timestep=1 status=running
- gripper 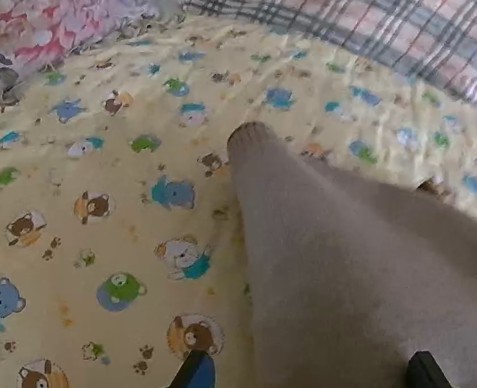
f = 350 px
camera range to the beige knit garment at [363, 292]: 13.5 cm
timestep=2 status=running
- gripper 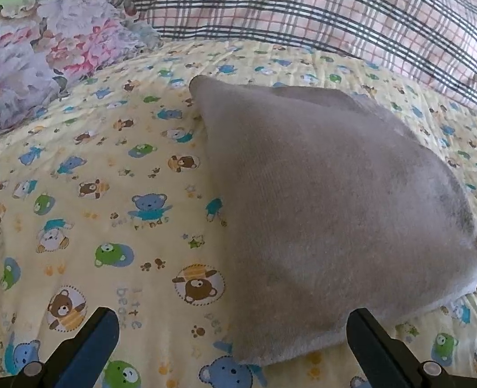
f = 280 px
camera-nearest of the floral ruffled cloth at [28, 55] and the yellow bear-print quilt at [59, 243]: the yellow bear-print quilt
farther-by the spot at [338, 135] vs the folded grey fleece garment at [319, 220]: 4.8 cm
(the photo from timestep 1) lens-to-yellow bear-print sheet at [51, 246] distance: 20.6 cm
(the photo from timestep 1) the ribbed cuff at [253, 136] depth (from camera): 23.4 cm
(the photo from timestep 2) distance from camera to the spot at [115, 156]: 26.8 cm
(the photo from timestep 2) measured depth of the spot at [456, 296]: 14.7 cm
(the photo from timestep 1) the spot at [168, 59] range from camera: 37.1 cm
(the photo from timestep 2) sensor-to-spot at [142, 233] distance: 19.5 cm
